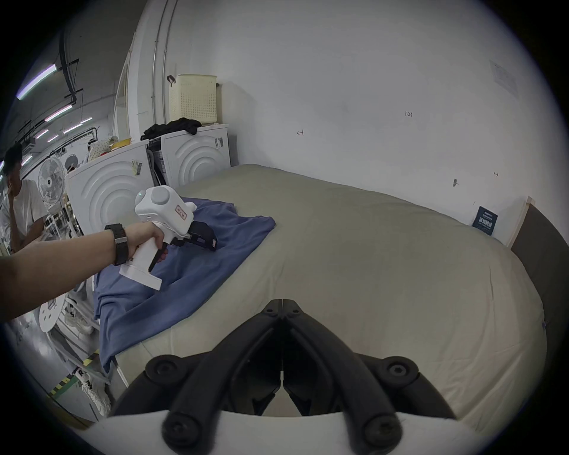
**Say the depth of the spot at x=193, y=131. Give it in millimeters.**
901 mm

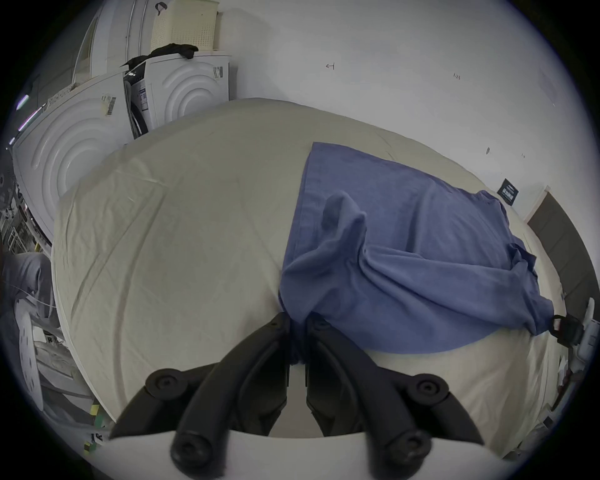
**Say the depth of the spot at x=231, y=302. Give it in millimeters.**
127 mm

